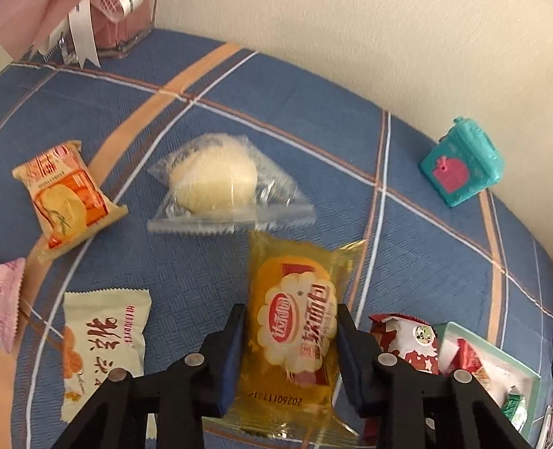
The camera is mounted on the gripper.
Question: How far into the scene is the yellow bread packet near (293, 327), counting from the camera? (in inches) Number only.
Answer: 4

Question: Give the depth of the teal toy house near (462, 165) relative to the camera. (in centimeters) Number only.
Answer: 23

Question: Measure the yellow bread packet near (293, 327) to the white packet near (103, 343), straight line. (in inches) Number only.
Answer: 4

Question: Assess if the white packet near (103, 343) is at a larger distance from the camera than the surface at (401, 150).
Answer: No

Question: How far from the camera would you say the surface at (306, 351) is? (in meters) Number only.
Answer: 0.09

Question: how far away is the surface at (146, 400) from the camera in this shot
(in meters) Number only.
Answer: 0.06

